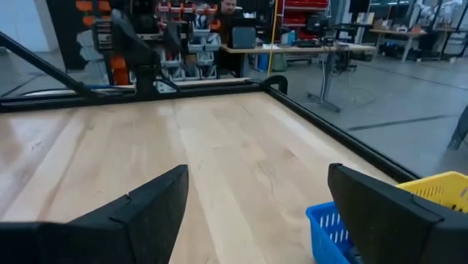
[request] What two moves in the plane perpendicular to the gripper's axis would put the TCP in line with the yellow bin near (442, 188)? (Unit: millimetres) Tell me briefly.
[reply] I'd say 245 millimetres to the right and 109 millimetres down.
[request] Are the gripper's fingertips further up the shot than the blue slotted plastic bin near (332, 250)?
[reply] Yes.
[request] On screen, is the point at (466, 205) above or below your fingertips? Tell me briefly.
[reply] The point at (466, 205) appears below the fingertips in the photo.
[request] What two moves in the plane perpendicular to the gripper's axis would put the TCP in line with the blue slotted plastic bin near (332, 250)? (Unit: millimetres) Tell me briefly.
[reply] I'd say 71 millimetres to the right and 107 millimetres down.
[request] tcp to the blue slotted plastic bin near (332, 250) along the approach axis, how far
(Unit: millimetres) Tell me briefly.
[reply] 55 millimetres in the pointing direction.
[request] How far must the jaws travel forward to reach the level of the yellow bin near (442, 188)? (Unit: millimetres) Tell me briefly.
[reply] About 151 millimetres, forward only.
